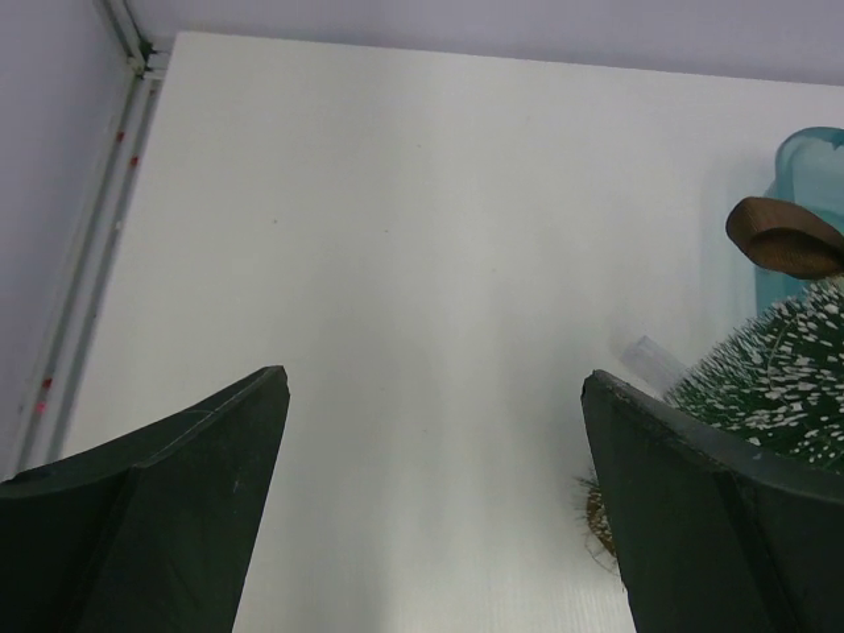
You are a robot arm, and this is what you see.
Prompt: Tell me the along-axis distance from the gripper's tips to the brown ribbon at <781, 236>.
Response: 4.5cm

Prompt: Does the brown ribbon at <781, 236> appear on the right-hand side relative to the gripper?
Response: yes

